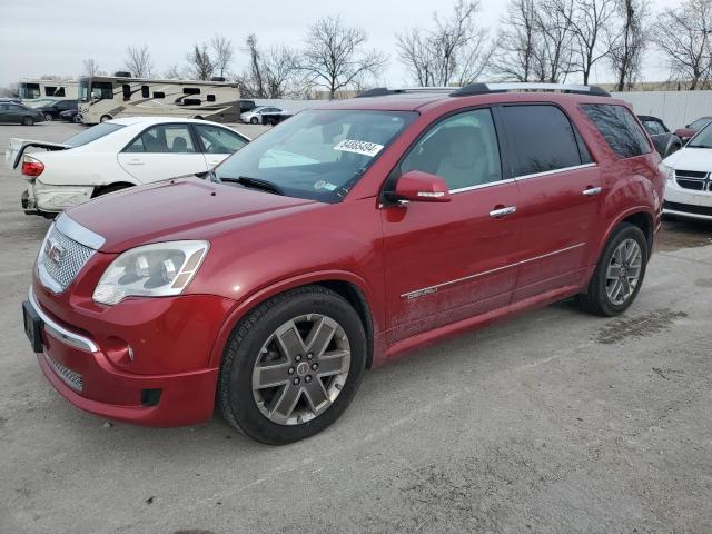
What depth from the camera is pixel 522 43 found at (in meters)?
44.7

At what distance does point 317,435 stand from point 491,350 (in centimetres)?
164

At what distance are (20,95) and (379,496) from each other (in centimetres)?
5256

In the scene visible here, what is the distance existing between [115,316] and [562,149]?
3.21 meters

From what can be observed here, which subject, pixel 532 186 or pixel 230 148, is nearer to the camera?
pixel 532 186

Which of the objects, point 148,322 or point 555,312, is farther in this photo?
point 555,312

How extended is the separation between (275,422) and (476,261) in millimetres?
1565

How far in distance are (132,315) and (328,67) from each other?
60925mm

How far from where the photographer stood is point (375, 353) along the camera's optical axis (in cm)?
331

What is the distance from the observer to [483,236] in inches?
142

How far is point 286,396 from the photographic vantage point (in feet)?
9.59

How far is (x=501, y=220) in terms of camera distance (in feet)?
12.1

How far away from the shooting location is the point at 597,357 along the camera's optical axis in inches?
164

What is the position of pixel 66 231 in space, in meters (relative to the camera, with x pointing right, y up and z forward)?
(-1.50, 0.18, 3.05)

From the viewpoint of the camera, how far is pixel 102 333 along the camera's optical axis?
2.58m

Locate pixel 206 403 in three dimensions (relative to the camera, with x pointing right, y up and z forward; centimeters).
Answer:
(-69, -63, 271)

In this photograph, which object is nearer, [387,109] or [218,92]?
[387,109]

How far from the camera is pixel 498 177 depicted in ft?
12.3

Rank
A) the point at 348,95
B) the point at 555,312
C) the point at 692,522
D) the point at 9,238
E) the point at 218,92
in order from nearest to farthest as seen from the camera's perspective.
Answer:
the point at 692,522
the point at 555,312
the point at 9,238
the point at 218,92
the point at 348,95

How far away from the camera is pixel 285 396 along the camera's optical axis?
9.58ft

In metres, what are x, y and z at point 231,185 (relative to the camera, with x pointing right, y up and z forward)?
(-0.76, 0.50, 3.59)

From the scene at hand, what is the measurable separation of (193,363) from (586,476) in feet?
6.31

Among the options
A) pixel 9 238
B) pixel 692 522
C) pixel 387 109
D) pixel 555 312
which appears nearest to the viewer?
pixel 692 522
